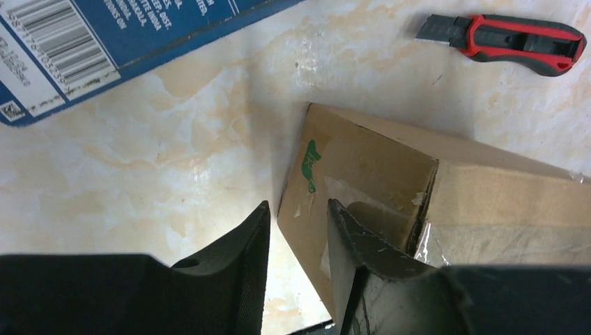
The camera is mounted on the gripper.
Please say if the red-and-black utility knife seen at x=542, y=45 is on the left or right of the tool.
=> Easy: right.
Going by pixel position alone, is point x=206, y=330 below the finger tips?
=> Yes.
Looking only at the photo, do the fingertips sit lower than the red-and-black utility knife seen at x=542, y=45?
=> Yes.
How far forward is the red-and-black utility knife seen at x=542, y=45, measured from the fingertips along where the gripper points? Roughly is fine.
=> 15 cm in the pointing direction.
